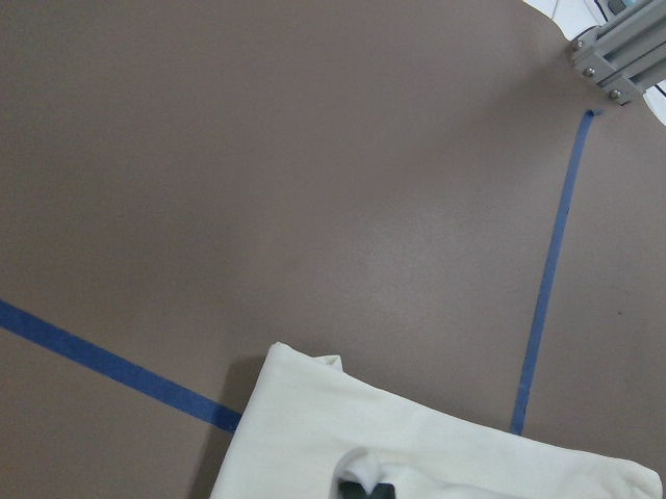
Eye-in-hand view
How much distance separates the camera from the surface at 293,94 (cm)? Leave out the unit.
30.5

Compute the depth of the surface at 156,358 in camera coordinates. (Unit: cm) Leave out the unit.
23.5

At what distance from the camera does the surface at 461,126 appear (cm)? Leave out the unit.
35.8

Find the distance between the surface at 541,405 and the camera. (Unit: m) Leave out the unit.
0.322

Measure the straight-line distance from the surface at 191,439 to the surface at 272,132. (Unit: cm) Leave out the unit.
17.6

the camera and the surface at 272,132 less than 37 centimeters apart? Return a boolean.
true

